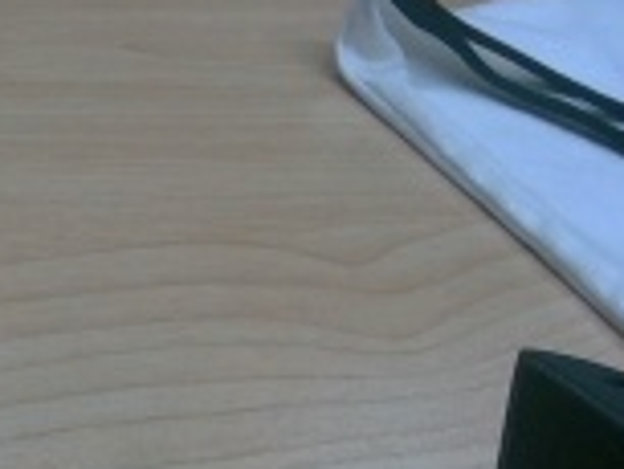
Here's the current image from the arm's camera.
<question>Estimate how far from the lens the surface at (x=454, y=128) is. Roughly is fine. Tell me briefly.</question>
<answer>About 279 millimeters from the camera.</answer>
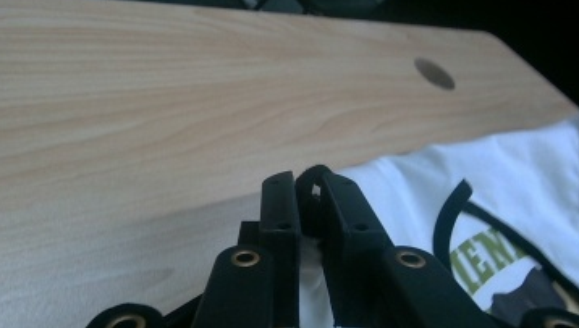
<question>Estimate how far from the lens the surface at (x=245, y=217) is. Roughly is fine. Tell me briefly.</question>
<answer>About 170 millimeters from the camera.</answer>
